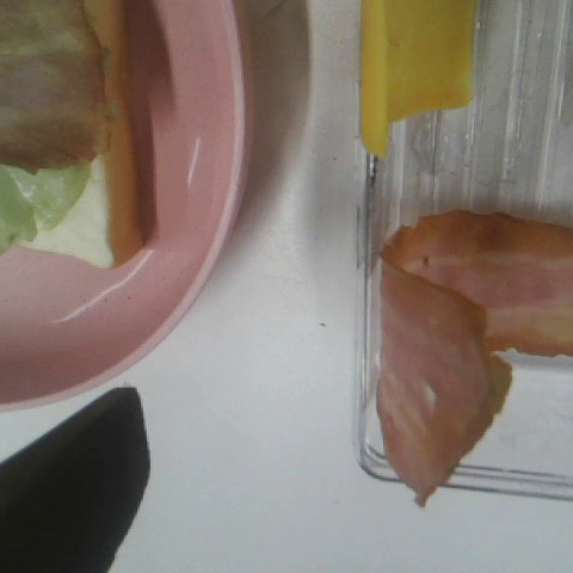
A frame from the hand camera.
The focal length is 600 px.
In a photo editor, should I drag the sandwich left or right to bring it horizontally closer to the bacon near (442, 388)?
right

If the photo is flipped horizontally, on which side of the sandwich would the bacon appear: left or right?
left

